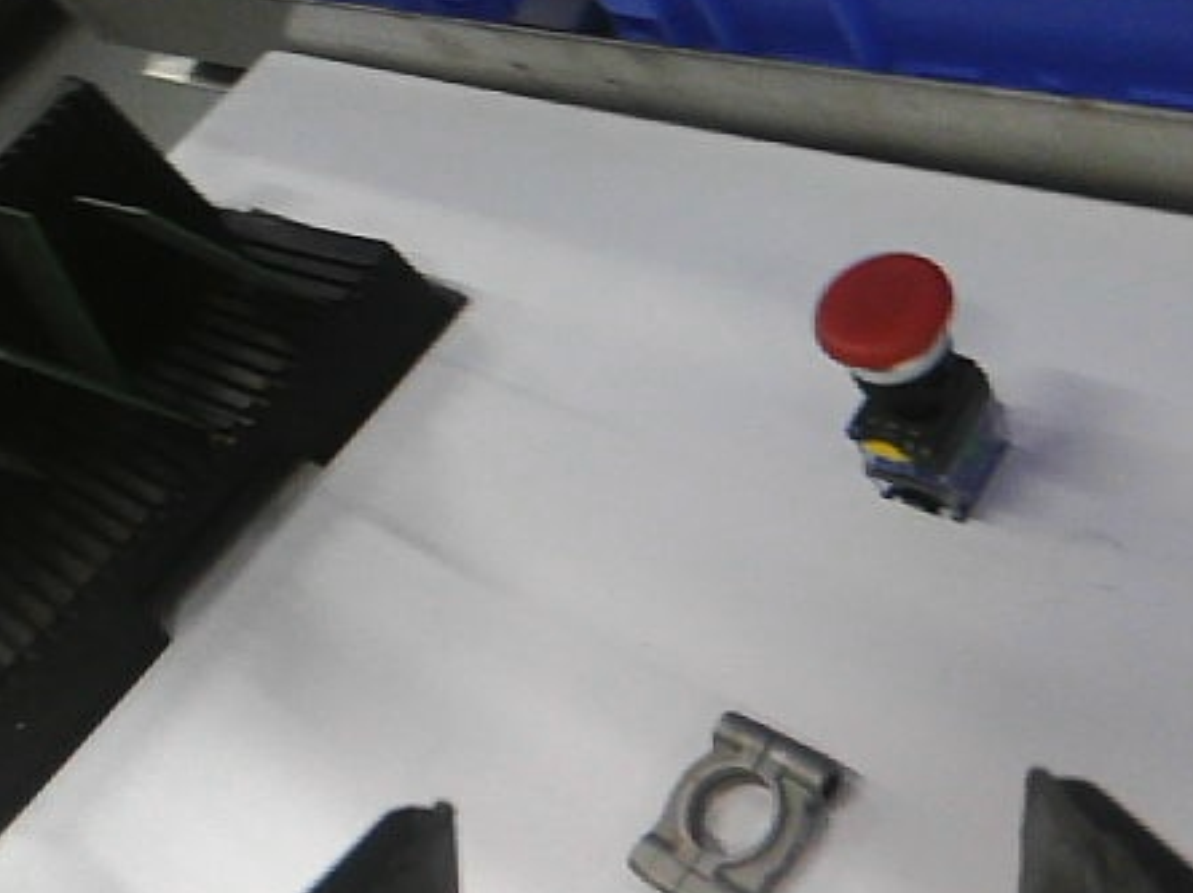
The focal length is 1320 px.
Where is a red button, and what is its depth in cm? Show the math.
Pixel: (886, 307)
Edge pixels: (820, 342), (947, 279)
Apparent size = sqrt((947 - 820)^2 + (342 - 279)^2) = 142 px
True size ≈ 3.7 cm
Depth = focal length * true size / apparent size = 1320 * 3.7 / 142 = 34.4 cm
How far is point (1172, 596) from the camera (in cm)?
35.6
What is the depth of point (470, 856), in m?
0.387
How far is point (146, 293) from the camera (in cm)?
57.2
